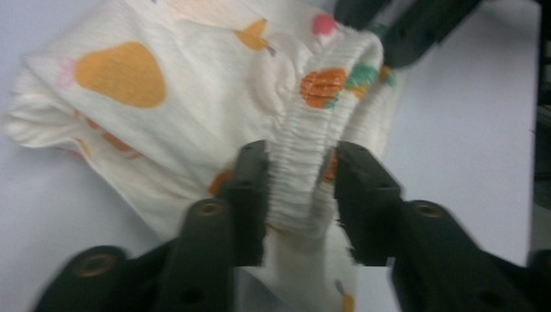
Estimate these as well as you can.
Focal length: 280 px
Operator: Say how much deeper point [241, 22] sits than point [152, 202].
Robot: 0.047 m
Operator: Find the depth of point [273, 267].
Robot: 0.090 m
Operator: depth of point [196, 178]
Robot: 0.093 m
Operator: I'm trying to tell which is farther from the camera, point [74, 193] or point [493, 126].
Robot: Point [493, 126]
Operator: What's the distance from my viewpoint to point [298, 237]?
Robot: 0.094 m
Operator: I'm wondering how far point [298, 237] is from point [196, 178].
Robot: 0.039 m
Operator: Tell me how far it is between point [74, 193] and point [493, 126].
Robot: 0.212 m
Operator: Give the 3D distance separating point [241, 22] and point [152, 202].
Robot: 0.097 m
